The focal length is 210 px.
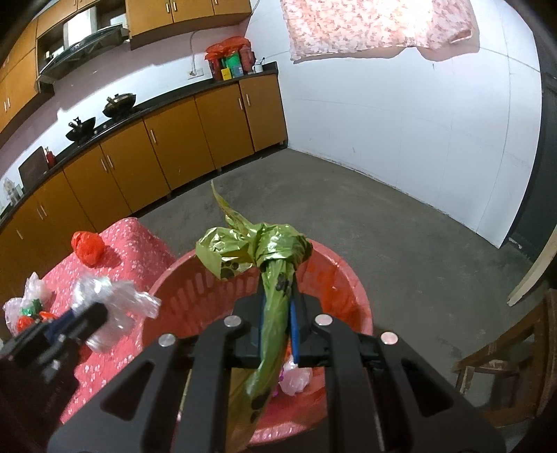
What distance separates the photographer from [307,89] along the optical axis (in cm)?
136.5

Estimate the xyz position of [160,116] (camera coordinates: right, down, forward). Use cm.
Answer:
(-85.7, -81.4, 123.7)

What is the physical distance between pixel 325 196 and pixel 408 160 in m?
0.555

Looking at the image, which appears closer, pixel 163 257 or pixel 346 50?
pixel 163 257

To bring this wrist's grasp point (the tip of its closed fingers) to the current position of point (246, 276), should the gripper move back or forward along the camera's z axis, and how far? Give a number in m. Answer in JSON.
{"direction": "forward", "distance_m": 0.228}

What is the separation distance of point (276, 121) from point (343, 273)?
6.073ft

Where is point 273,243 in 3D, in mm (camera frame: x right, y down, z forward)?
(-2, 9, 114)

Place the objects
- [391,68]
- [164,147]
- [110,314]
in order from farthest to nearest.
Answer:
[164,147] → [391,68] → [110,314]

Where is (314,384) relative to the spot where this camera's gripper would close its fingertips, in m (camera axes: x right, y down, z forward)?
(0.053, 0.193, 0.120)

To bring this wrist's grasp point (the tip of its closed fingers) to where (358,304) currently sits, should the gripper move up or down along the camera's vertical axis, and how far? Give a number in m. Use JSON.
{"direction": "down", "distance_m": 0.044}

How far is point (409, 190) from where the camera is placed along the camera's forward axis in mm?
1103

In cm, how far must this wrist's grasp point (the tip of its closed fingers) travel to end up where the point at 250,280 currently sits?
24.4

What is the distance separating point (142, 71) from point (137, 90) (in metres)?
0.195

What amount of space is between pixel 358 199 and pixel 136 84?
2147 millimetres

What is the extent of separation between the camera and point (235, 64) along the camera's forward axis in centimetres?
155.0

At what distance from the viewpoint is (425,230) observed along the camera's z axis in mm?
888

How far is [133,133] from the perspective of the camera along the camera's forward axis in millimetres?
1180

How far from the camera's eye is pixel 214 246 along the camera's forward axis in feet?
0.471

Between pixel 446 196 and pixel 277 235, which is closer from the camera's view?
pixel 277 235

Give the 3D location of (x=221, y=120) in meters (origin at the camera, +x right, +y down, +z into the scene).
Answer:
(-0.446, -0.858, 1.521)

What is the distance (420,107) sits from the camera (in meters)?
0.769

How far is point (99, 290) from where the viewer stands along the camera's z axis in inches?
4.39

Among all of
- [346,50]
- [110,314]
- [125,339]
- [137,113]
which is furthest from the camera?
[137,113]

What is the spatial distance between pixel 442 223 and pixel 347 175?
2.426 feet

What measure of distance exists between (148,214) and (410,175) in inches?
74.93

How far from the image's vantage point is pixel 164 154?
54.94 inches

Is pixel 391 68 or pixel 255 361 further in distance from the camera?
pixel 391 68
